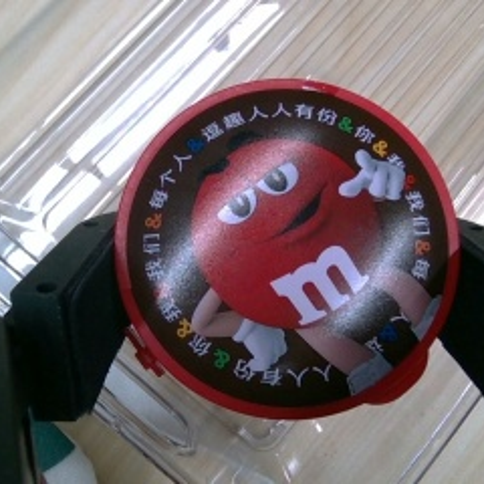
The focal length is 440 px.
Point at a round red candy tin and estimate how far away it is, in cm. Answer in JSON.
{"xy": [287, 236], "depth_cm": 8.6}
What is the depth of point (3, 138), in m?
0.176
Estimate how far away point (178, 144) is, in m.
0.087
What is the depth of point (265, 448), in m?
0.169
